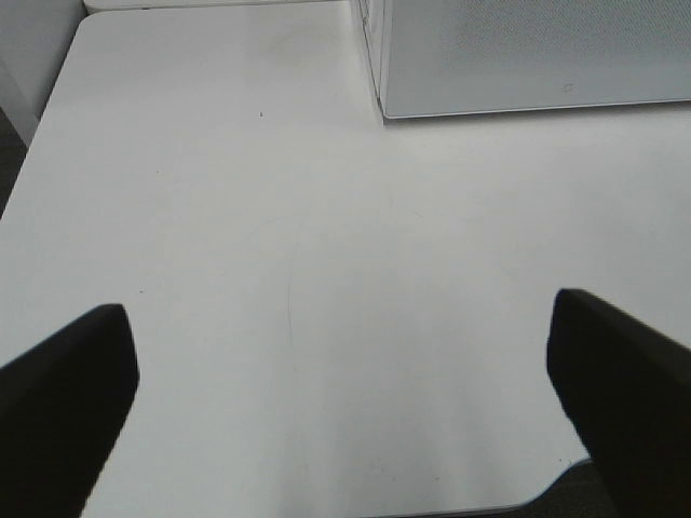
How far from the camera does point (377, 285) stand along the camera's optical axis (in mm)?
422

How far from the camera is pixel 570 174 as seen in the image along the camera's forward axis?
49.3 centimetres

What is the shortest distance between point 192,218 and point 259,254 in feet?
0.24

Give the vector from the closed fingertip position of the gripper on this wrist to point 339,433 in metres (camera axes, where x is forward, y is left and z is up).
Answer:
(0.230, 0.002, -0.098)

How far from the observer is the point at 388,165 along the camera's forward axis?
1.660ft

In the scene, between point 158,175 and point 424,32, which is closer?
point 424,32

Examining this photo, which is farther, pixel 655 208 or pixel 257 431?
pixel 655 208

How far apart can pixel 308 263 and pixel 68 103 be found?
34.2cm

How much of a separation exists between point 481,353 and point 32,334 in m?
0.33

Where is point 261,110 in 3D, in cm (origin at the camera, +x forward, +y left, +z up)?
(56.2, 8.6, 13.1)

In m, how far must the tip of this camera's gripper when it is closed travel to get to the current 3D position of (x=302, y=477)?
0.24

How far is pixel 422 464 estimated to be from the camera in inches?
13.28

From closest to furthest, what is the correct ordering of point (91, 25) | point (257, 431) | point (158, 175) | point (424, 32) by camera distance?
point (257, 431)
point (424, 32)
point (158, 175)
point (91, 25)

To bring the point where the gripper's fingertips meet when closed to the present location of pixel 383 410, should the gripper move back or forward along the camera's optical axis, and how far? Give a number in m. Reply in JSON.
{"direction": "forward", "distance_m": 0.238}

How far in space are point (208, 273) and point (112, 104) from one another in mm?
262

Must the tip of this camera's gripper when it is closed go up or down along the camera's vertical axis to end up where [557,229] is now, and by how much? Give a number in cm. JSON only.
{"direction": "up", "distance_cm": 3.7}

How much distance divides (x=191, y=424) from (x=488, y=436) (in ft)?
0.64

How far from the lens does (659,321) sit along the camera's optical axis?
39.7 cm

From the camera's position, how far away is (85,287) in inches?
16.77

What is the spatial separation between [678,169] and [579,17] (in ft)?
0.55

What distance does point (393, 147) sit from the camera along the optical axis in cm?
52.2

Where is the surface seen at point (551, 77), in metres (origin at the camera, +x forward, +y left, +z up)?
(0.504, -0.195, 0.149)

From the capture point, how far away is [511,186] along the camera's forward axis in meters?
0.48

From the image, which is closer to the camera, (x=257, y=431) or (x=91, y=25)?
(x=257, y=431)

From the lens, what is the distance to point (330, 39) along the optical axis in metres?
0.64

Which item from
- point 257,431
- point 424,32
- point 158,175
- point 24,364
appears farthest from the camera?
point 158,175

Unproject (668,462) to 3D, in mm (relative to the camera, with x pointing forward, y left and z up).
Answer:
(84, -51, -35)
